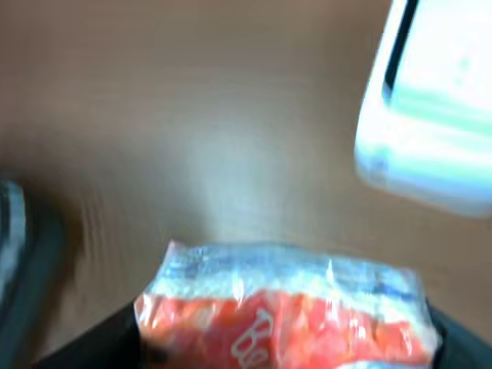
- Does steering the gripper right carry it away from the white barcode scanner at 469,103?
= No.
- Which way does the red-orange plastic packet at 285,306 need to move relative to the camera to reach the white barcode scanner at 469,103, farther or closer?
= farther
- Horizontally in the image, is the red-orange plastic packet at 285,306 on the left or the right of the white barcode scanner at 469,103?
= left
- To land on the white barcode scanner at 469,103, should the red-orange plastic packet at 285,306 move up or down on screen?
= up
